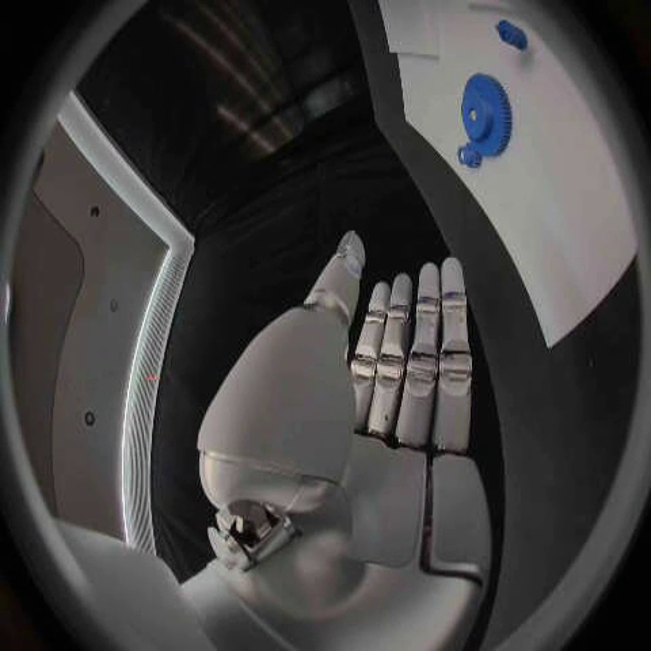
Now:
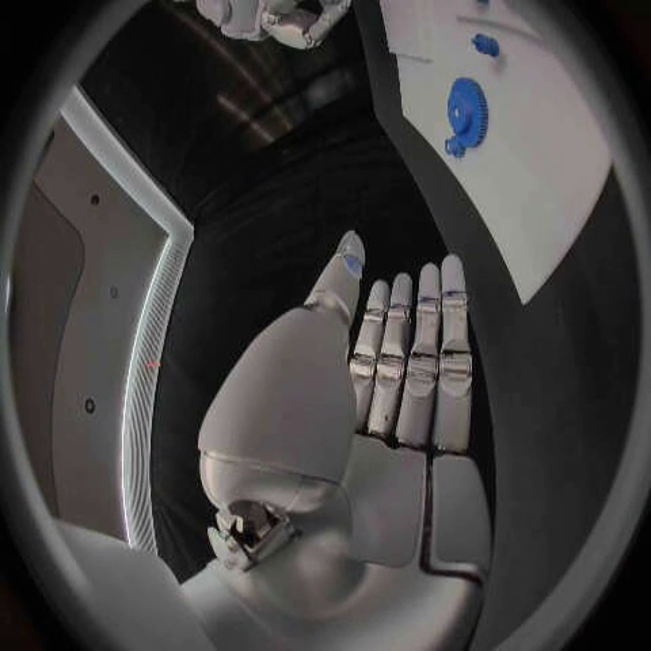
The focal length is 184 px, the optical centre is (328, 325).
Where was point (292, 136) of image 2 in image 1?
[292, 146]
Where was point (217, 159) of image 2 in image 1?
[217, 170]
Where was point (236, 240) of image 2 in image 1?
[236, 253]
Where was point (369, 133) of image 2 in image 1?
[369, 141]
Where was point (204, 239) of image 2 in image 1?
[204, 252]
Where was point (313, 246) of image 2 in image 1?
[314, 259]
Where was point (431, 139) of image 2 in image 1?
[439, 145]
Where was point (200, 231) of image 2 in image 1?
[200, 243]
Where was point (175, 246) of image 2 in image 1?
[175, 259]
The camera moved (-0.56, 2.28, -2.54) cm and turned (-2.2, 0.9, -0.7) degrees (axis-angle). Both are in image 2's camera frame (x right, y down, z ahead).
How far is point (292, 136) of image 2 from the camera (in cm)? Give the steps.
Match in image 1: (292, 146)
Lens distortion: too large to triangulate
Depth by eye ~ 101.8 cm
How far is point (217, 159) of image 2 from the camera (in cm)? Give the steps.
Match in image 1: (217, 170)
Lens distortion: too large to triangulate
Depth by eye ~ 107.3 cm
